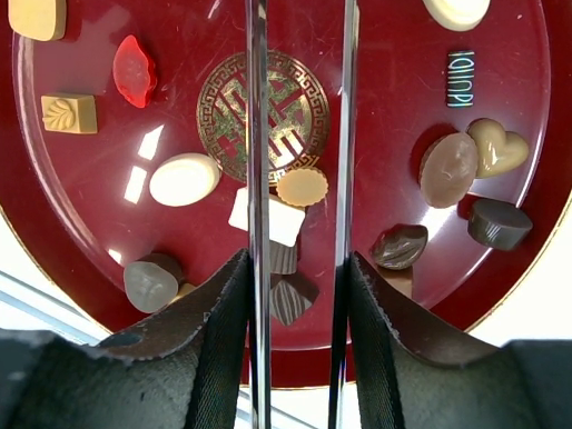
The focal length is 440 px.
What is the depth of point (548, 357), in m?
0.034
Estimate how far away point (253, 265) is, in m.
0.140
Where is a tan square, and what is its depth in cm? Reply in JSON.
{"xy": [36, 3], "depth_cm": 21.0}
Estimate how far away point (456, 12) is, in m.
0.190
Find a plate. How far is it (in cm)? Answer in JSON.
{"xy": [71, 193], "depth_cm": 25.2}
